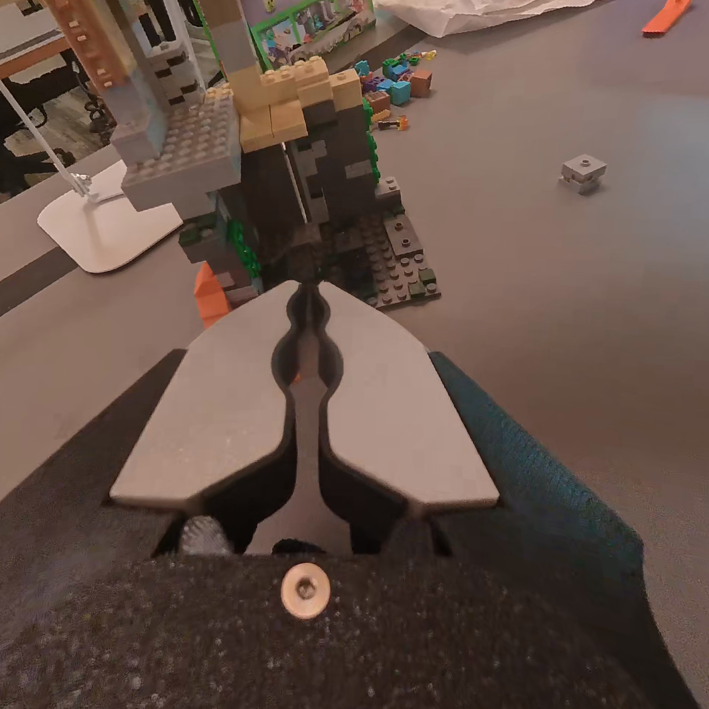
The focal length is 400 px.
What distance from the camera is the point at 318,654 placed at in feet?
0.15

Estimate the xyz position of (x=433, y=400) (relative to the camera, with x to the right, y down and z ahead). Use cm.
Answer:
(1.6, 0.9, 8.6)

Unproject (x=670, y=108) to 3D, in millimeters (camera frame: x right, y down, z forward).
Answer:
(211, -169, 278)

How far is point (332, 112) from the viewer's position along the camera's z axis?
0.613 feet

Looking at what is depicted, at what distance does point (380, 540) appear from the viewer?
0.251 feet

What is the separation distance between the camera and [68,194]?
0.35 m

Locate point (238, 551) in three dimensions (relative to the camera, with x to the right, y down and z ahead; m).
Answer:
(-0.045, 0.072, 0.154)

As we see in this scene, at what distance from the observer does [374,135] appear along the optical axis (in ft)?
1.06

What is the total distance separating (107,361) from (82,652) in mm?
219

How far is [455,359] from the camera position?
7.70 inches

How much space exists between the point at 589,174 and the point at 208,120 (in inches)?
8.40

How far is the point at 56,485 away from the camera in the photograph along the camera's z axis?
62 millimetres

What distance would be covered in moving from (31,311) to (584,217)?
366 millimetres

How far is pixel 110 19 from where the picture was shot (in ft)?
0.44

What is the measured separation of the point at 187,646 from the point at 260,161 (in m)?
0.22

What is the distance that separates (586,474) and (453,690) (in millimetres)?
137

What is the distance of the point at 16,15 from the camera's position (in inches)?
43.13

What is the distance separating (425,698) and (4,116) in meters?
1.94
